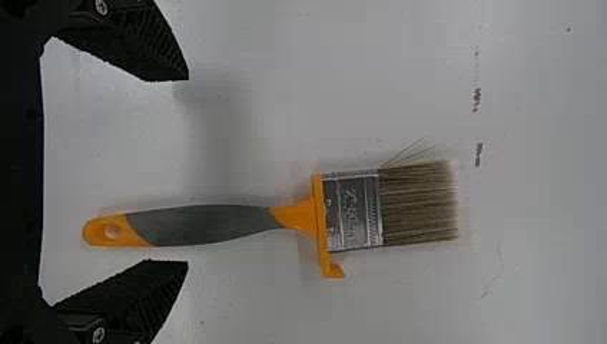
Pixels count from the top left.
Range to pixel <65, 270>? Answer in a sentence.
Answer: Relative to the camera, pixel <65, 270> sits at a depth of 192 millimetres.
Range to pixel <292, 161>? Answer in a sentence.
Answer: Relative to the camera, pixel <292, 161> sits at a depth of 199 millimetres.
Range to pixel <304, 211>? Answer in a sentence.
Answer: Relative to the camera, pixel <304, 211> sits at a depth of 187 millimetres.
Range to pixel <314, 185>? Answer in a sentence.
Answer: Relative to the camera, pixel <314, 185> sits at a depth of 186 millimetres.
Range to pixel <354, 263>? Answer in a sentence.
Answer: Relative to the camera, pixel <354, 263> sits at a depth of 207 millimetres.
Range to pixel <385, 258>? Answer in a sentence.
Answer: Relative to the camera, pixel <385, 258> sits at a depth of 208 millimetres.
